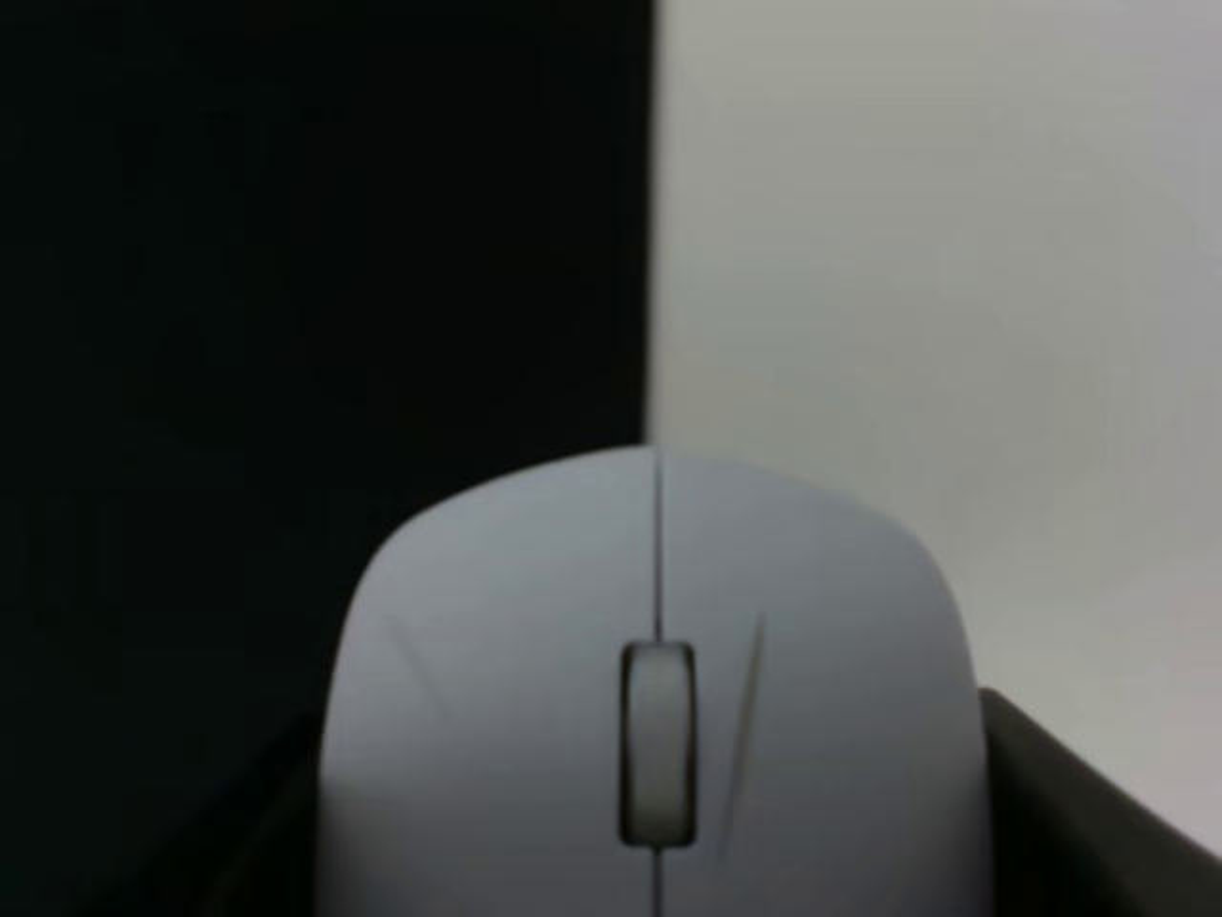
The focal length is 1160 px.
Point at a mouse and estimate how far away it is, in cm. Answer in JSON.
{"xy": [653, 713], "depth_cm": 10.0}
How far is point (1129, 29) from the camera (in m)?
0.22
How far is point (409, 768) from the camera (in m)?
0.10
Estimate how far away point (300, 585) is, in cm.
21.9
